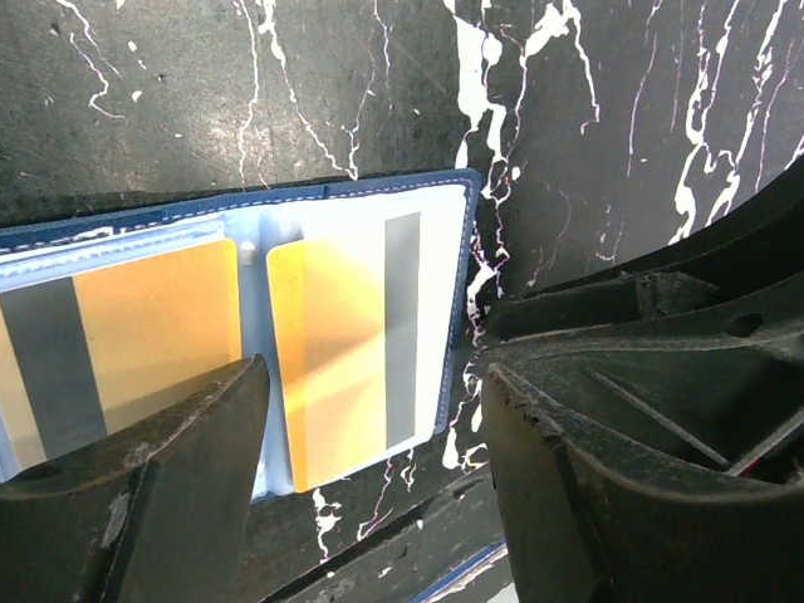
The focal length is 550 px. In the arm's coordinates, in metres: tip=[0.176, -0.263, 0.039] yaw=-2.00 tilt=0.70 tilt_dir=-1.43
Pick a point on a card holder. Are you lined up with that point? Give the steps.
Card holder: pixel (53, 333)
Spot straight below the gripper: (332, 339)
Error right in the image ≈ -0.069 m
Error up in the image ≈ 0.025 m
Image right, in the arm's axes = (cos(yaw), sin(yaw)) = (cos(-2.00), sin(-2.00)) = (-0.416, -0.909)
Image up, in the arm's axes = (-sin(yaw), cos(yaw)) = (0.909, -0.416)
Move = error right · image right + error up · image up = -0.069 · (-0.416, -0.909) + 0.025 · (0.909, -0.416) = (0.051, 0.052) m
Target = tip + move = (0.176, -0.263) + (0.051, 0.052) = (0.227, -0.211) m
Distance to move = √(0.051² + 0.052²) = 0.073 m
Lined up (within 0.02 m)? 0.073 ≥ 0.02, so no
